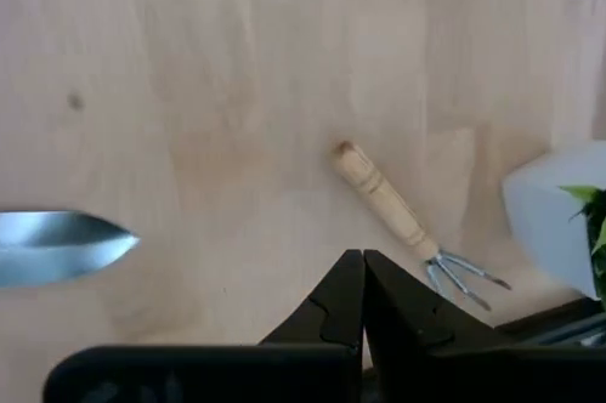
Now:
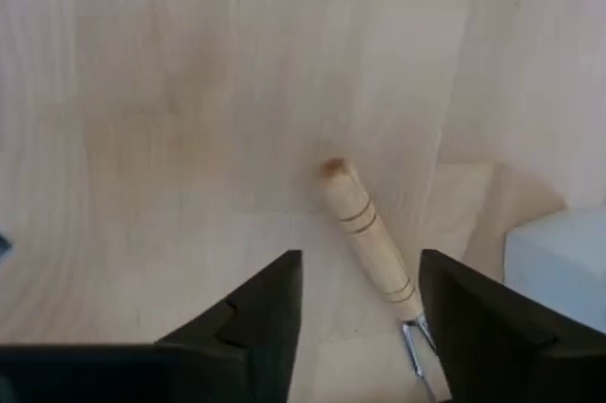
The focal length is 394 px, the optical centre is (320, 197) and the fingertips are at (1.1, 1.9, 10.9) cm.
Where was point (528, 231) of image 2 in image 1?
[518, 176]
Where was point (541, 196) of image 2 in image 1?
[524, 144]
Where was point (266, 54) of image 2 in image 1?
[281, 76]
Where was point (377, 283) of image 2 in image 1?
[394, 230]
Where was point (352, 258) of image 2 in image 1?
[371, 212]
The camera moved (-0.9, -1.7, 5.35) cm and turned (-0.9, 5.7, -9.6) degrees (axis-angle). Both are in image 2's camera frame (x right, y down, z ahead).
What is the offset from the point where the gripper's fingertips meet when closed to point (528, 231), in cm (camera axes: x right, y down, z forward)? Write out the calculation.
In image 1: (518, 176)
Lens distortion: small
With the camera's turn undone = (518, 176) rotated by (0.9, -5.7, 9.6) degrees = (472, 200)
Disparity in x = 472 - 528 = -56 px
Pixels from centre = 472 - 320 = 152 px
Depth = (focal length · move right - pixels from centre · move ahead) / disparity = (394 · (-0.9) - 152 · 5.35) / (-56) = (-354.6 - 813.2) / (-56) = -1167.8 / (-56) = 20.9 cm
Right of the camera = (x - centre x) · depth / focal length = (528 - 320) · 20.9 / 394 = 11.0 cm
Down from the camera = (y - centre y) · depth / focal length = (231 - 197) · 20.9 / 394 = 1.8 cm
Offset = (right, down, depth) - fingertips = (11.0, 1.8, 20.9) - (1.1, 1.9, 10.9) = (9.9, -0.1, 10.0) cm
If I closed now, would that point be between the fingertips? no
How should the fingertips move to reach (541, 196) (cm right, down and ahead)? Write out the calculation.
In image 1: (524, 144)
Lens distortion: small
With the camera's turn undone = (524, 144) rotated by (0.9, -5.7, 9.6) degrees = (483, 170)
Disparity in x = 483 - 541 = -58 px
Pixels from centre = 483 - 320 = 163 px
Depth = (focal length · move right - pixels from centre · move ahead) / disparity = (394 · (-0.9) - 163 · 5.35) / (-58) = (-354.6 - 872.05) / (-58) = -1226.65 / (-58) = 21.1 cm
Right of the camera = (x - centre x) · depth / focal length = (541 - 320) · 21.1 / 394 = 11.8 cm
Down from the camera = (y - centre y) · depth / focal length = (196 - 197) · 21.1 / 394 = -0.1 cm
Offset = (right, down, depth) - fingertips = (11.8, -0.1, 21.1) - (1.1, 1.9, 10.9) = (10.7, -2.0, 10.2) cm
If I closed now, would that point be between the fingertips? no
